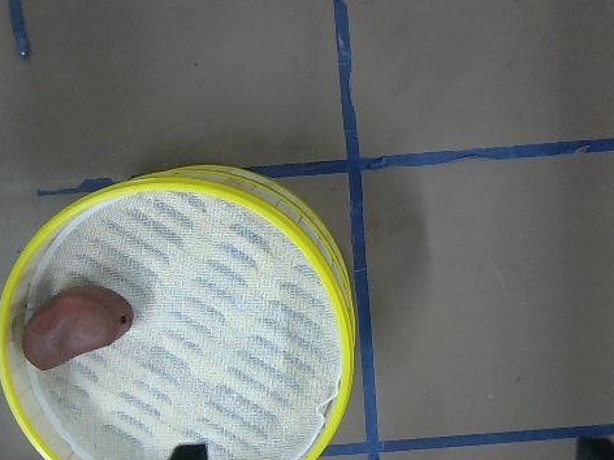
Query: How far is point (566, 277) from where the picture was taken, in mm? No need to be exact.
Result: Roughly 473 millimetres
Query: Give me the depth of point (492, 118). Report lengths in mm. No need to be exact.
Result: Roughly 457 millimetres
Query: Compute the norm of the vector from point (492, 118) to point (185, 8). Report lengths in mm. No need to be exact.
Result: Roughly 245 millimetres
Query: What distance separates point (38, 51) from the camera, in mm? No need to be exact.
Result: Roughly 469 millimetres
